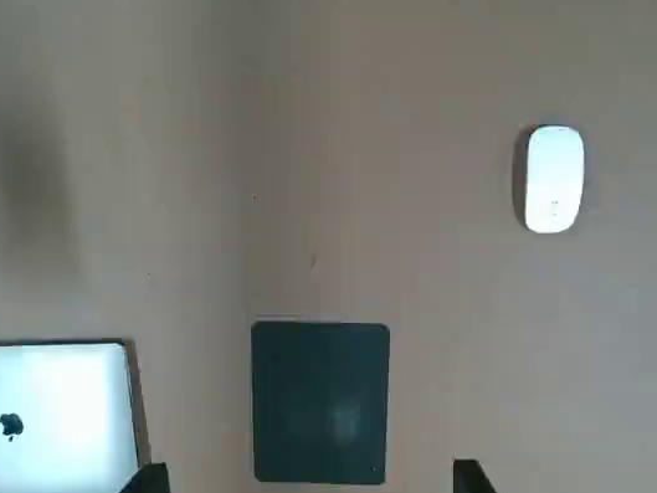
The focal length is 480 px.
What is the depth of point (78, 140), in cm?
53.9
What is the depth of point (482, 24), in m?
0.50
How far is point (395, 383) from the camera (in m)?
0.58
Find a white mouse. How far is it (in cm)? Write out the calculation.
Pixel: (554, 171)
Endpoints: (554, 126), (554, 232)
Apparent size = 232 − 126 = 106 px
Real size ≈ 11.2 cm
Depth = focal length × real size ÷ apparent size = 480 × 11.2 ÷ 106 = 50.7 cm
